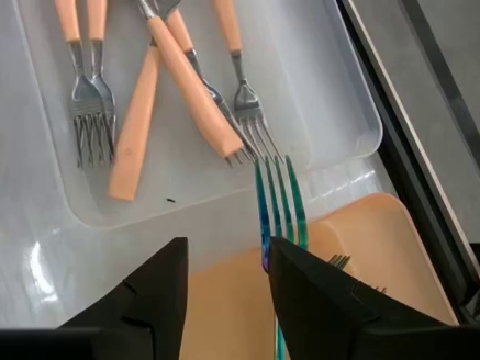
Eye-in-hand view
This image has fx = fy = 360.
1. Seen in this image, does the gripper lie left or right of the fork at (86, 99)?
right
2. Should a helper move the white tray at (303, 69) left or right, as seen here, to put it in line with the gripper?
left
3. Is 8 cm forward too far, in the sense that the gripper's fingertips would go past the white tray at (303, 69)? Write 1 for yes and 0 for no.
0
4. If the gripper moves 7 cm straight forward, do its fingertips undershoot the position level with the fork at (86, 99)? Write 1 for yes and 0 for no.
1
